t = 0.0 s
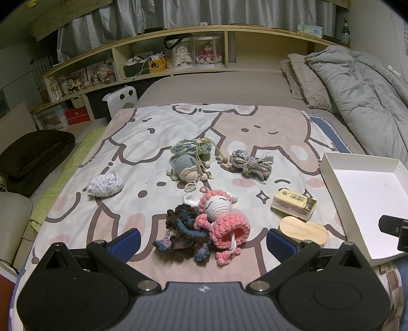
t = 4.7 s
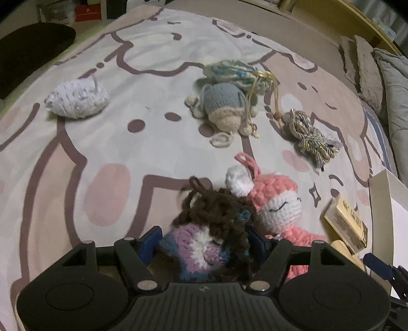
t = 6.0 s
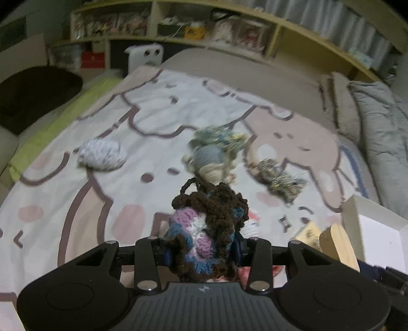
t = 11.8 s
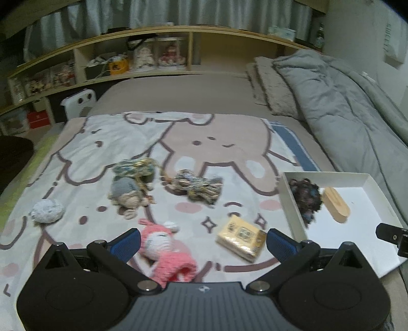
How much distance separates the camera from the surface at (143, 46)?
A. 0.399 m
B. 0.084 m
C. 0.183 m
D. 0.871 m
D. 0.871 m
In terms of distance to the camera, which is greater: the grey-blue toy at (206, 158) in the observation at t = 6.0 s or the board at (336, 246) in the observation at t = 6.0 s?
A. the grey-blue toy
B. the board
A. the grey-blue toy
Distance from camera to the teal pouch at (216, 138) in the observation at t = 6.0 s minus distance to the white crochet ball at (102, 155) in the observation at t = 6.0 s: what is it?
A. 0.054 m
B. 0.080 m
A. 0.054 m
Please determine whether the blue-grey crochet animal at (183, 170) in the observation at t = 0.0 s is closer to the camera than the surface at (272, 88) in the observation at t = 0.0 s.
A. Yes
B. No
A. Yes
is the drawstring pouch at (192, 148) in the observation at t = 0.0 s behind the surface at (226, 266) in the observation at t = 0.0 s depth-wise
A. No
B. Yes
B. Yes
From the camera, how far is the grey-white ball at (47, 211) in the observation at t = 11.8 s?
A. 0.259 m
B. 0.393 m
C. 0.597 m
A. 0.259 m
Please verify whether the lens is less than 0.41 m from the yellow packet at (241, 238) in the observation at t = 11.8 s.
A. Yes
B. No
A. Yes
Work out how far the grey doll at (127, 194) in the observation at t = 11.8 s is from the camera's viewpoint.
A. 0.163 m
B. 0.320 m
B. 0.320 m
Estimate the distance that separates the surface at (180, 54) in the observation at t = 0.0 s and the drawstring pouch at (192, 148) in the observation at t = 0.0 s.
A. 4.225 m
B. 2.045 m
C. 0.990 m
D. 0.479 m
C. 0.990 m
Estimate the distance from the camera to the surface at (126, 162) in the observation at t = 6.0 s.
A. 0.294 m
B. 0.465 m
A. 0.294 m
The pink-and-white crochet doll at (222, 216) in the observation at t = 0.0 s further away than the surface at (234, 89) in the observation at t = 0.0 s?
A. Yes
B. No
B. No
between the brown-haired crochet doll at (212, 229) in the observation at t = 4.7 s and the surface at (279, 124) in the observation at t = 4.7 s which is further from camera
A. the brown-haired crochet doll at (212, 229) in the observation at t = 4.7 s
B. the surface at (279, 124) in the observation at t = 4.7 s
B. the surface at (279, 124) in the observation at t = 4.7 s
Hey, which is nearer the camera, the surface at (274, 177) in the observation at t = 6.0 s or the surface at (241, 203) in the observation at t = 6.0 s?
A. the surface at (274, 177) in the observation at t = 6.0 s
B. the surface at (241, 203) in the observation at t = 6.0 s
B. the surface at (241, 203) in the observation at t = 6.0 s
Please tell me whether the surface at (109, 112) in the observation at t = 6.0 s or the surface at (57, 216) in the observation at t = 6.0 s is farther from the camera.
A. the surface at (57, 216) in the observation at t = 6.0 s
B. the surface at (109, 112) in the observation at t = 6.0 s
B. the surface at (109, 112) in the observation at t = 6.0 s
